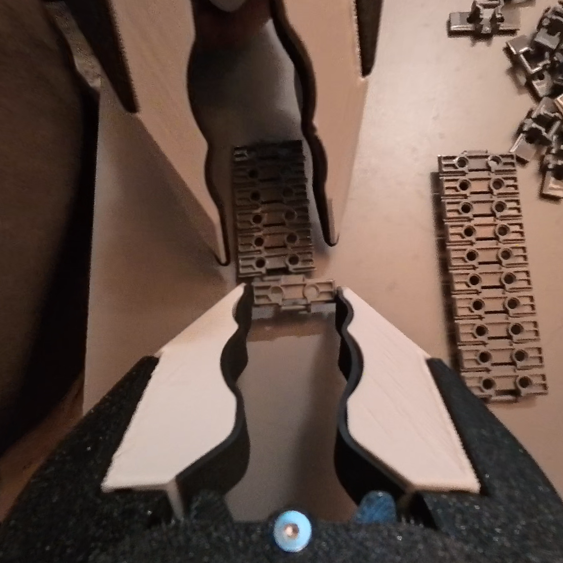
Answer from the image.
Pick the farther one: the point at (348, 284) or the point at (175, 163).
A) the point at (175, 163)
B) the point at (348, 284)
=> B
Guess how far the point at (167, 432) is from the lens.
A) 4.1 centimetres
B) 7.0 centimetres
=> B
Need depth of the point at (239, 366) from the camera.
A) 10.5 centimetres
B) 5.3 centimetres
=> A
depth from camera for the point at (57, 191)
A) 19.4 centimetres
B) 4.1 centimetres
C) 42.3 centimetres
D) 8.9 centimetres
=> A
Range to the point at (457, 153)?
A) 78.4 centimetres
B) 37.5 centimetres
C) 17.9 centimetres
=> C
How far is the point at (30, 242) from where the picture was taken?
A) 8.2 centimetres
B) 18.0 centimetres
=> B
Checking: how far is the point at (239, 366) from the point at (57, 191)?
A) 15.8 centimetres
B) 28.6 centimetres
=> A
